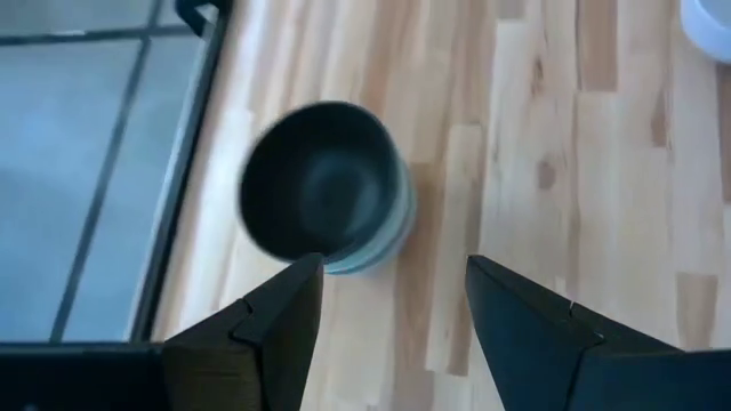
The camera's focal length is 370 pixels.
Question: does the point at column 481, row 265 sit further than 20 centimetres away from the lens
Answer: Nope

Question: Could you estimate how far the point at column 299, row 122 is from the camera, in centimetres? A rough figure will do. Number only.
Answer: 34

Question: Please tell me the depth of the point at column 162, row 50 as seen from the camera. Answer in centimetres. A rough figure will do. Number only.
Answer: 188

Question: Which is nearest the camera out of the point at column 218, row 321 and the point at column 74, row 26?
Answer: point at column 218, row 321

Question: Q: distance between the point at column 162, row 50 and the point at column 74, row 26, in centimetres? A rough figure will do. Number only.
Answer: 74

